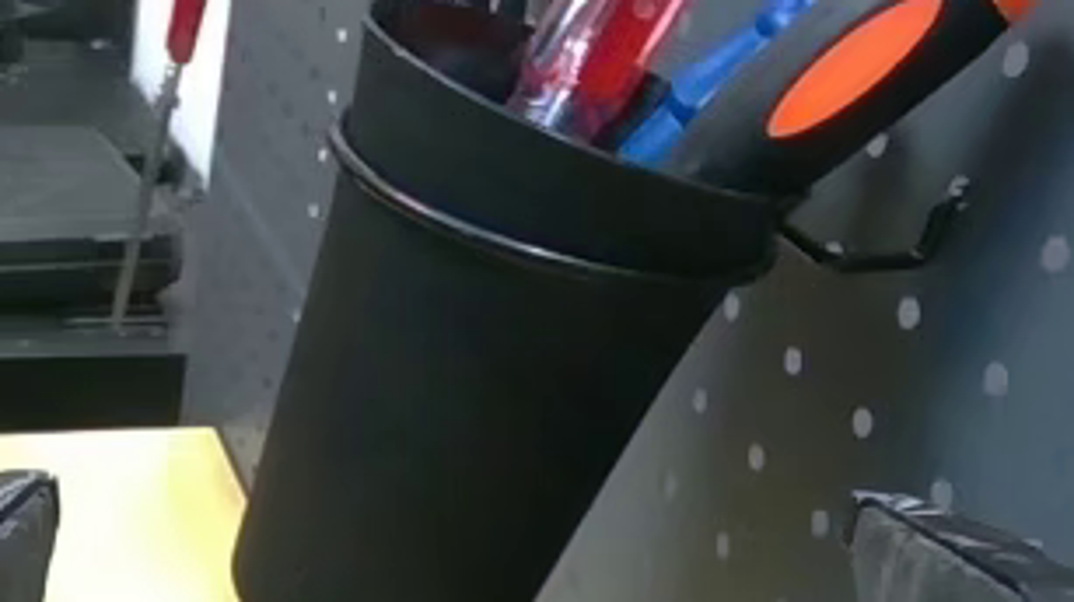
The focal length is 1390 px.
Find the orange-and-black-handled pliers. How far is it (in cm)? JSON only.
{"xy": [897, 33], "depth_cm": 21.1}
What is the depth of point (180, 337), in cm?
102.6
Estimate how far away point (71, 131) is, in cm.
117.6
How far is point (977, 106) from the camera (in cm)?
24.1
